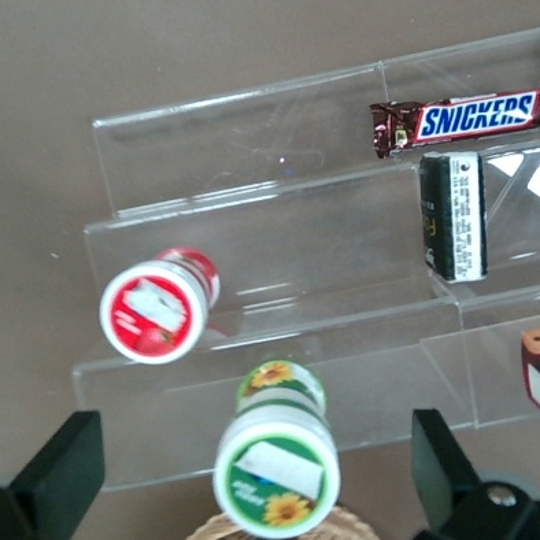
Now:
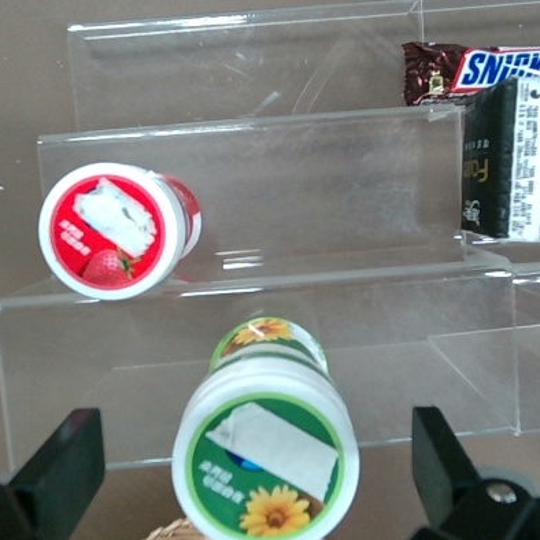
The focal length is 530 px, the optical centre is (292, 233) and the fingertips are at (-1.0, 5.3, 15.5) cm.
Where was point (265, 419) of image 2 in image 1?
[272, 451]
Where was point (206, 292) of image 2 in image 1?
[228, 345]
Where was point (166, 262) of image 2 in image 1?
[195, 332]
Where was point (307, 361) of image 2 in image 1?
[301, 402]
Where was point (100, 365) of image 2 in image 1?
[156, 400]
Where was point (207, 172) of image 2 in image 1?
[219, 240]
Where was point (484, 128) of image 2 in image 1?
[430, 193]
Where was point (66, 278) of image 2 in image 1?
[126, 352]
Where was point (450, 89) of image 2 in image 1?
[412, 140]
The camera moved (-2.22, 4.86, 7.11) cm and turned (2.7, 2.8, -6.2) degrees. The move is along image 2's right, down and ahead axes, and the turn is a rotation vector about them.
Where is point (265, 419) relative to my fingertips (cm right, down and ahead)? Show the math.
Match in image 1: (272, 451)
Lens distortion: small
Without the rotation = (272, 451) rotated by (-2.7, -2.8, 6.2) degrees = (220, 477)
Shift in y = 477 - 419 = 58 px
Pixels from centre = 477 - 233 = 244 px
Depth = (focal length * move down - pixels from centre * move ahead) / shift = (530 * 4.86 - 244 * 7.11) / 58 = (2575.8 - 1734.84) / 58 = 840.96 / 58 = 14.5 cm
Right of the camera = (x - centre x) * depth / focal length = (265 - 292) * 14.5 / 530 = -0.7 cm
Down from the camera = (y - centre y) * depth / focal length = (419 - 233) * 14.5 / 530 = 5.1 cm
Offset = (right, down, depth) - fingertips = (-0.7, 5.1, 14.5) - (-1.0, 5.3, 15.5) = (0.3, -0.2, -1.0) cm
Is that point where the fingertips would close? yes
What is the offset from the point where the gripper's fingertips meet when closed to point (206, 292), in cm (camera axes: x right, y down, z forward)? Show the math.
Match in image 1: (228, 345)
Lens distortion: small
Without the rotation = (228, 345) rotated by (-2.7, -2.8, 6.2) degrees = (187, 363)
Shift in y = 363 - 292 = 71 px
Pixels from centre = 363 - 233 = 130 px
Depth = (focal length * move down - pixels from centre * move ahead) / shift = (530 * 4.86 - 130 * 7.11) / 71 = (2575.8 - 924.3) / 71 = 1651.5 / 71 = 23.3 cm
Right of the camera = (x - centre x) * depth / focal length = (206 - 292) * 23.3 / 530 = -3.8 cm
Down from the camera = (y - centre y) * depth / focal length = (292 - 233) * 23.3 / 530 = 2.6 cm
Offset = (right, down, depth) - fingertips = (-3.8, 2.6, 23.3) - (-1.0, 5.3, 15.5) = (-2.8, -2.7, 7.8) cm
Is that point where the fingertips would close? no
